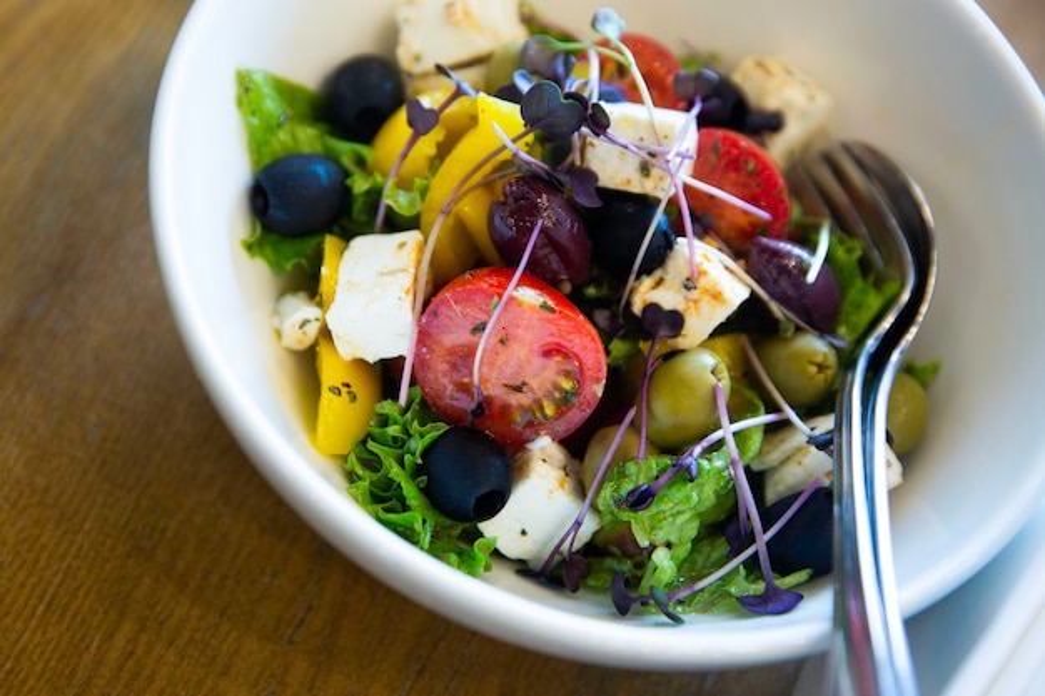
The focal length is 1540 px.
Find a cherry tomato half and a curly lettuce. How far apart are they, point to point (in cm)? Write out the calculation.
Cherry tomato half: at (513, 358), depth: about 26.0 cm
Curly lettuce: at (309, 134), depth: about 29.4 cm
Offset across the image: about 5.8 cm
Depth offset = 29.4 - 26.0 = 3.4 cm
Total distance = sqrt(offset across the image^2 + depth offset^2) = sqrt(5.8^2 + 3.4^2) = 6.7 cm
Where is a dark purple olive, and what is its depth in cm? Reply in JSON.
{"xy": [553, 236], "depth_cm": 26.4}
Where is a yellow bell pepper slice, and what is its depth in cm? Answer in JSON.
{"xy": [341, 376], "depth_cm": 26.7}
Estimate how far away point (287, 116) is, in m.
0.290
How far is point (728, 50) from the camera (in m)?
0.320
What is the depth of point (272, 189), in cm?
27.7
